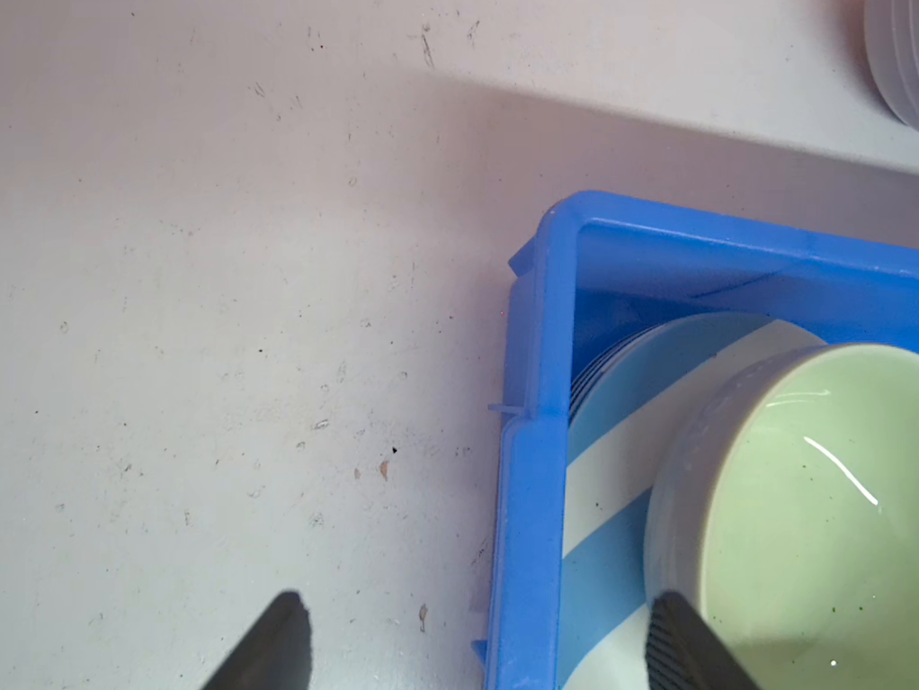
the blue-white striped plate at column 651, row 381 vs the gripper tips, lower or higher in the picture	higher
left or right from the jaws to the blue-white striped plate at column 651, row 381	right
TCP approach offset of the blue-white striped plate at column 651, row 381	15.5 centimetres
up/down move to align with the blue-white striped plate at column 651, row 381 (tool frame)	down: 6.4 centimetres
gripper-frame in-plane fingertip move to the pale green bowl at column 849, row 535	right: 16.6 centimetres, down: 12.4 centimetres
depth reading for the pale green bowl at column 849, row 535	26.7 centimetres
